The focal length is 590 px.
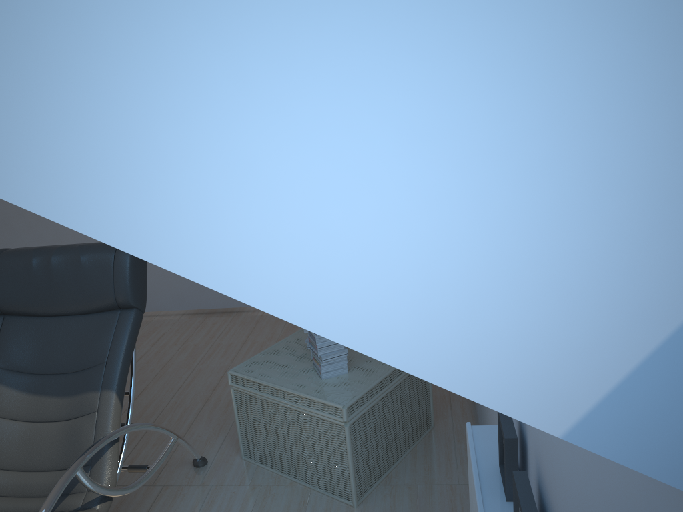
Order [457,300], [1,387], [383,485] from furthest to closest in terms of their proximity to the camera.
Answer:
[383,485] > [1,387] > [457,300]

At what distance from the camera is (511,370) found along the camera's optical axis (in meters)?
0.40

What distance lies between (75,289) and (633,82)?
2602mm

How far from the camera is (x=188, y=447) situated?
2.92 meters

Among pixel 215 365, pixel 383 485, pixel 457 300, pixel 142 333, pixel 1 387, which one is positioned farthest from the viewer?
pixel 142 333

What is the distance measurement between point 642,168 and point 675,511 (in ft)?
1.17

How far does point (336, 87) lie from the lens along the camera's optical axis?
0.36 meters

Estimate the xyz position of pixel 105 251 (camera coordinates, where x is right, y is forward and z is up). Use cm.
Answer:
(-102, 256, 2)

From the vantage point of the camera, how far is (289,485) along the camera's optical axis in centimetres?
284

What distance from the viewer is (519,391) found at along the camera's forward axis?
0.41 meters

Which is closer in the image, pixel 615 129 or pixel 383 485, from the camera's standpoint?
pixel 615 129

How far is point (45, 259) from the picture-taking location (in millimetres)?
2584

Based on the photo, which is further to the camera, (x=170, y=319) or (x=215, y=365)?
(x=170, y=319)

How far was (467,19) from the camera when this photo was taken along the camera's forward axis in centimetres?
34

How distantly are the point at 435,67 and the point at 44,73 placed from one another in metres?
0.25

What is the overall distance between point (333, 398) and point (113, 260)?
44.1 inches

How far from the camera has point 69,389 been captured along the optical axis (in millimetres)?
2466

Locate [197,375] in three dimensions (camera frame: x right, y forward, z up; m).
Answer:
(-0.99, 4.07, -0.82)

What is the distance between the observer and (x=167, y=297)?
5.21m

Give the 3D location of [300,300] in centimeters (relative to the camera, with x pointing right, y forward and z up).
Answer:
(-3, 41, -3)

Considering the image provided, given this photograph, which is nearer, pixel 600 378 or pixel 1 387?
pixel 600 378

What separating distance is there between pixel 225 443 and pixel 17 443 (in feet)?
3.61

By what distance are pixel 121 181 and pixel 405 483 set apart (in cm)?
266
